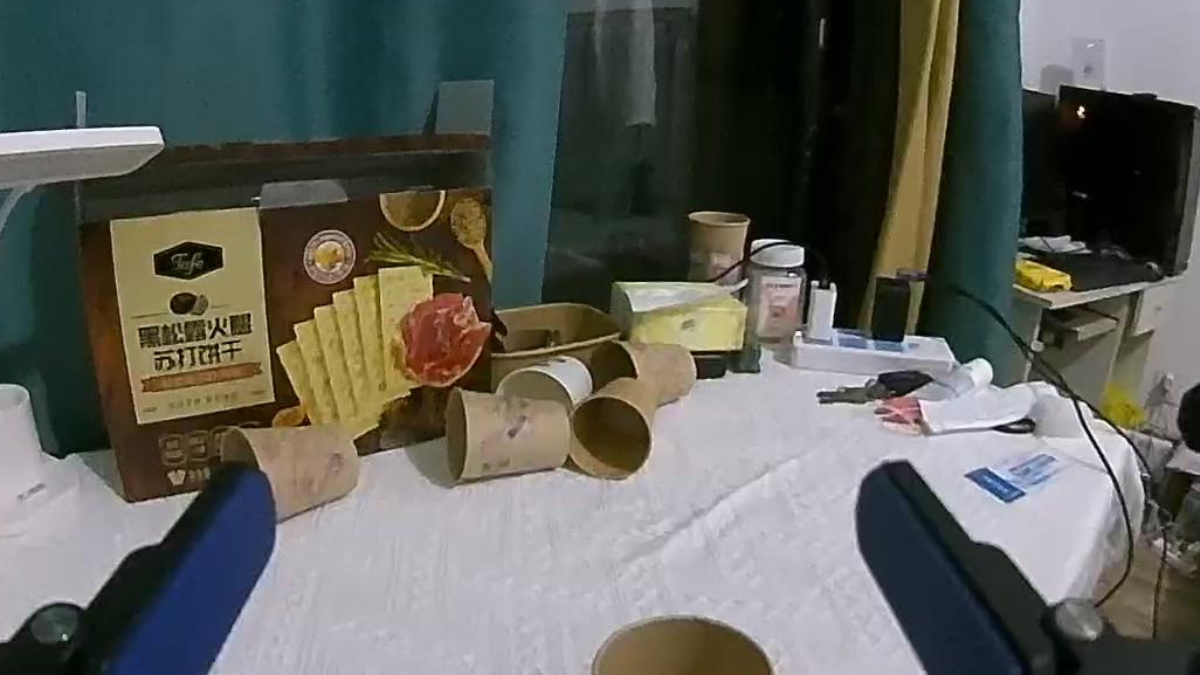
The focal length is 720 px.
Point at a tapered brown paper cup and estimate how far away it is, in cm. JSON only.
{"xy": [613, 427], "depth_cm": 58.2}
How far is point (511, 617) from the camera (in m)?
0.400
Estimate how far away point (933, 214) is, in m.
1.196
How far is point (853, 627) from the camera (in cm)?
38.0
